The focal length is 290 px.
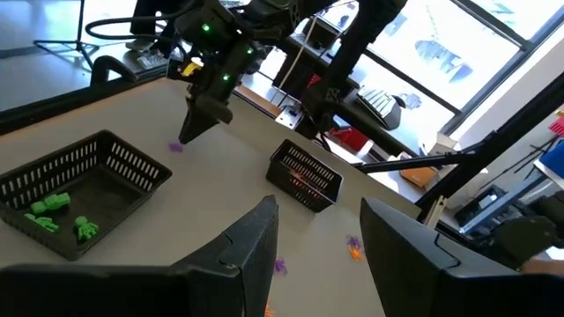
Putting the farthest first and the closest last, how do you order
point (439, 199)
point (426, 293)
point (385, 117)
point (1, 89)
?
1. point (1, 89)
2. point (385, 117)
3. point (439, 199)
4. point (426, 293)

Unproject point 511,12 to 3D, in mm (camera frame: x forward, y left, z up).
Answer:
(2641, -2123, 1393)

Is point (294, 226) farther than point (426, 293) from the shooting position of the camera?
Yes

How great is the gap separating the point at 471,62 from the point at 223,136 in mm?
3247

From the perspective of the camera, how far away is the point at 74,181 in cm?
36.0

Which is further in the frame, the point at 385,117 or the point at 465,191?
the point at 465,191

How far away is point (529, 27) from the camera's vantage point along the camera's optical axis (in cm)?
265.1

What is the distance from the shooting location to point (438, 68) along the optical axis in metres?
3.021

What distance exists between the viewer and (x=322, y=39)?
110.6 cm

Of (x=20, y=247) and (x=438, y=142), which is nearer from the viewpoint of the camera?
(x=20, y=247)

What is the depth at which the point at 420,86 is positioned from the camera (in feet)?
10.263

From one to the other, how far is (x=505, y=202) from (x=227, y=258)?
119.32 inches

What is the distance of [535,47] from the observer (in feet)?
8.690

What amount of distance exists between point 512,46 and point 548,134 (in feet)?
3.050

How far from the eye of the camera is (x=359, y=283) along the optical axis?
48.7 cm

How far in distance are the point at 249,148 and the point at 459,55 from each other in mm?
3153

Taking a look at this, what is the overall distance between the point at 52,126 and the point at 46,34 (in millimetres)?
2160

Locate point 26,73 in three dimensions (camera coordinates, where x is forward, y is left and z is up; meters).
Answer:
(1.598, 1.460, 0.499)

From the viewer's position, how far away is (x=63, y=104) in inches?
16.92

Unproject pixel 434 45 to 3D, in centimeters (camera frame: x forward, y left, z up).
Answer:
(293.2, -155.8, 120.6)

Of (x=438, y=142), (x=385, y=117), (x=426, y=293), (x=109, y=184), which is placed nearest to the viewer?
(x=426, y=293)

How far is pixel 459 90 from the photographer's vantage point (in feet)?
10.038

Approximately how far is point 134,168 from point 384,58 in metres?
3.226
